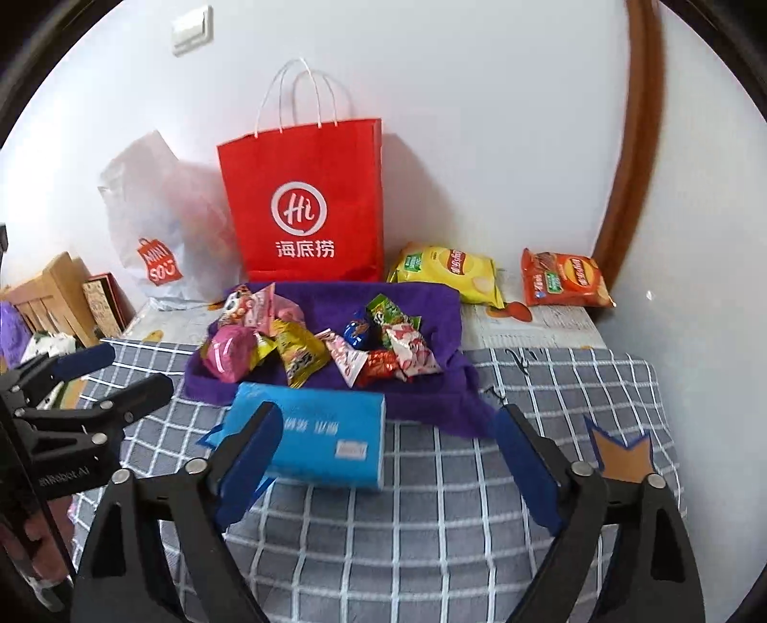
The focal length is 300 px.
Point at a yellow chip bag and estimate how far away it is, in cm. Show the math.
Position in the image: (467, 273)
Edges: (399, 261), (496, 285)
Span in the image = √((496 - 399)² + (285 - 261)²) = 100 px
Actual span ≈ 16.4 cm
Depth = focal length · actual span / span in the image = 300 · 16.4 / 100 = 49.2 cm
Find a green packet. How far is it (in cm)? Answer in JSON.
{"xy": [384, 312], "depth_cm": 36.4}
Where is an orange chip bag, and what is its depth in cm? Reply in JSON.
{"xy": [555, 278], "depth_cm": 46.3}
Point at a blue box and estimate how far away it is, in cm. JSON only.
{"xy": [331, 444], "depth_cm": 23.5}
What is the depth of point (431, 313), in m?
0.421
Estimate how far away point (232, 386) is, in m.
0.297
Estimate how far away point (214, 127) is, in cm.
36.3
